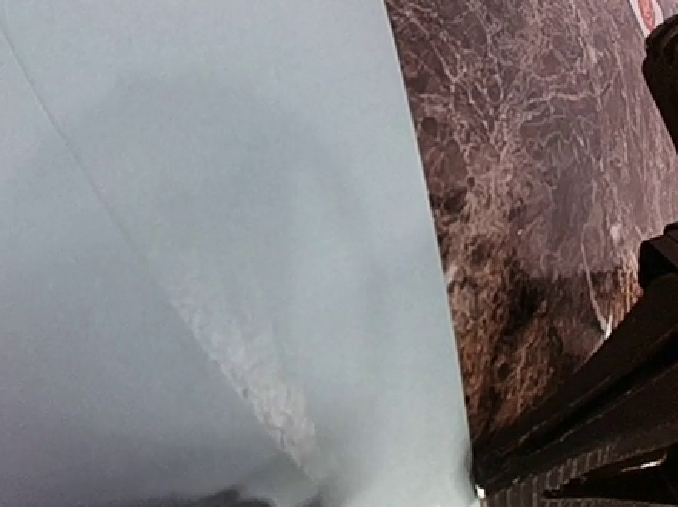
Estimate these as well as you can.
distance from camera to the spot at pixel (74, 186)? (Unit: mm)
74

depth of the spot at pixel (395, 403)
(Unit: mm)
116

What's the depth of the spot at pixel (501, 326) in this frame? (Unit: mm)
147

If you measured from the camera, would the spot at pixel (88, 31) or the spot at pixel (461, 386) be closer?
spot at pixel (88, 31)

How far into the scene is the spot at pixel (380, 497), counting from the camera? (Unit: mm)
112

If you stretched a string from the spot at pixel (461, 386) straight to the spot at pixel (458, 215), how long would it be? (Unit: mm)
45

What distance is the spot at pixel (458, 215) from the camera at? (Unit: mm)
135

